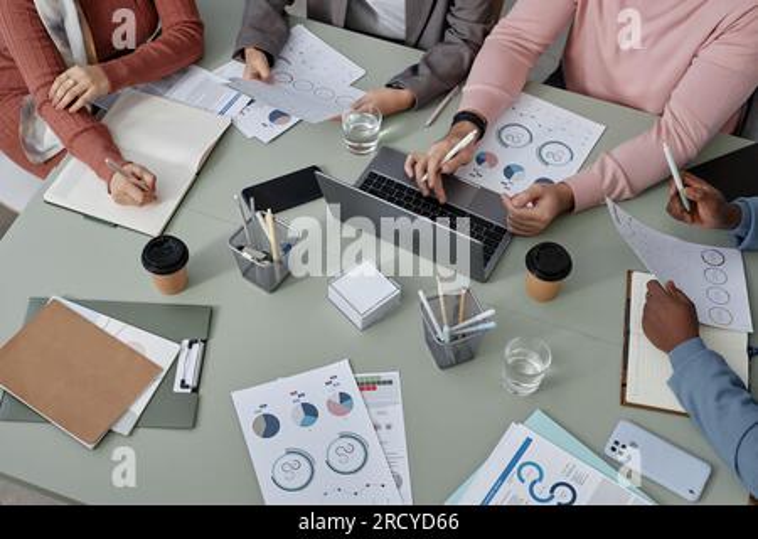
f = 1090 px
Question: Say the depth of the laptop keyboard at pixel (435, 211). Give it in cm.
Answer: The camera is 192.9 centimetres from the laptop keyboard at pixel (435, 211).

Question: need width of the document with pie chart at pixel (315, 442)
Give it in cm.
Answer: Around 22.9 centimetres across.

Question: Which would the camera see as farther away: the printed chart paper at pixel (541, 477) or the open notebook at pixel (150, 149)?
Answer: It's the open notebook.

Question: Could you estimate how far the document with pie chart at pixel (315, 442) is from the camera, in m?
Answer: The document with pie chart at pixel (315, 442) sits about 1.694 metres away.

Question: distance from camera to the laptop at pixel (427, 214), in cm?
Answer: About 191.8 centimetres from the camera.

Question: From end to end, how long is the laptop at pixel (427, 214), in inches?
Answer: Approximately 14.0 inches.

